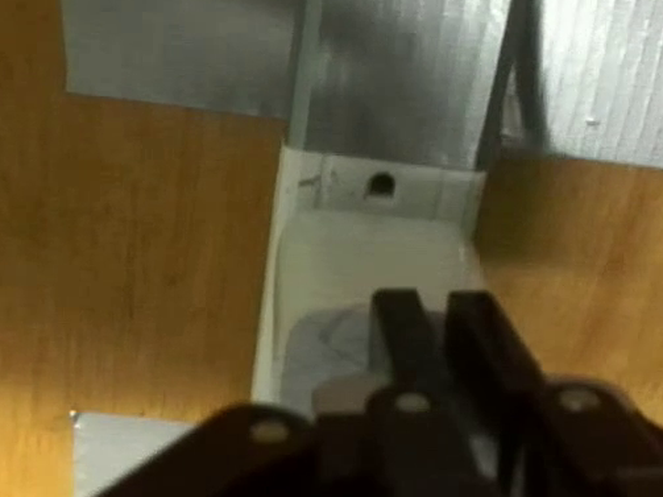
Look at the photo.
### Depth to the spot at [604, 375], please. Measure in cm.
25.0 cm

### Depth to the spot at [65, 19], please. Measure in cm.
22.0 cm

### Depth to the spot at [473, 292], please. Measure in cm.
17.3 cm

